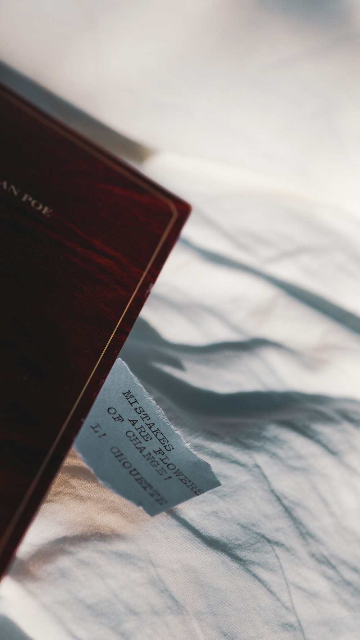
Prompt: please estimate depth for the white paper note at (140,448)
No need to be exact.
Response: 18cm

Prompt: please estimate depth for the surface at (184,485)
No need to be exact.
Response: 18cm

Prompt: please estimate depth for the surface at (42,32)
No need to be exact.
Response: 22cm

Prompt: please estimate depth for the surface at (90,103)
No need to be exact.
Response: 24cm

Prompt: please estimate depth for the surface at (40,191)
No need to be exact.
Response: 19cm

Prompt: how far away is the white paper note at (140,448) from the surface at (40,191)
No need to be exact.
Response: 8cm

